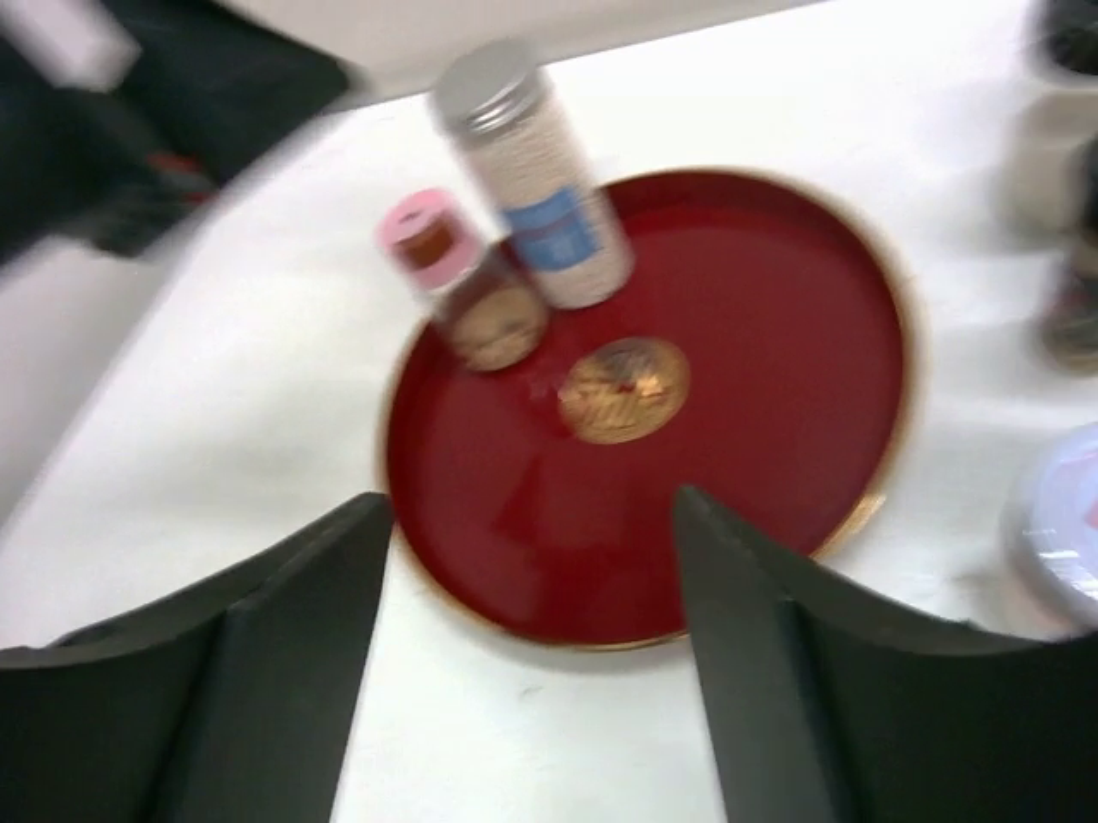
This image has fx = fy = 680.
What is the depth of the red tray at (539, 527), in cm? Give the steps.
True size ≈ 28.4 cm
Opposite edges: (438, 583), (872, 250)
Apparent size = sqrt((872 - 438)^2 + (583 - 250)^2) = 547 px
Distance from the camera = focal length * true size / apparent size = 680 * 28.4 / 547 = 35.3 cm
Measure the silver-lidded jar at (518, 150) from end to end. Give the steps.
True size ≈ 15.6 cm
Opposite edges: (469, 53), (595, 302)
Apparent size = sqrt((595 - 469)^2 + (302 - 53)^2) = 279 px
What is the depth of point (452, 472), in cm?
40.8
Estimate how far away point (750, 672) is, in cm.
9.1
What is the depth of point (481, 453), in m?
0.406
